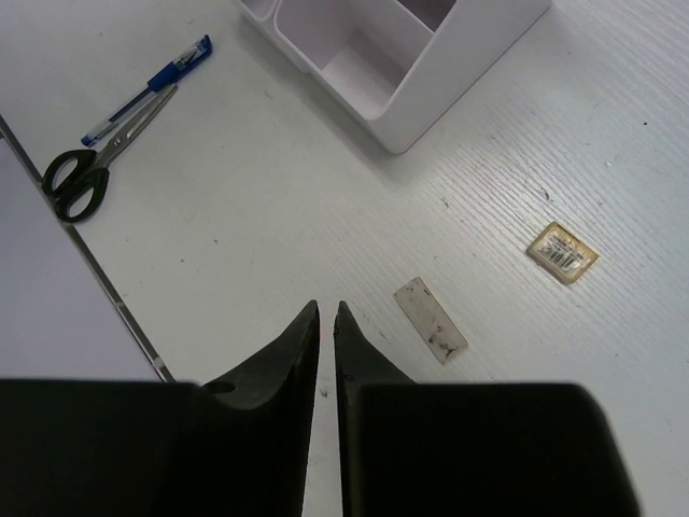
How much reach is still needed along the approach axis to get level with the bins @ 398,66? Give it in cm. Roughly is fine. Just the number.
21

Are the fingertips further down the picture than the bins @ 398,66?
yes

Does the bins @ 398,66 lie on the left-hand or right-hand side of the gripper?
right

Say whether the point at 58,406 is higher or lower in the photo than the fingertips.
lower

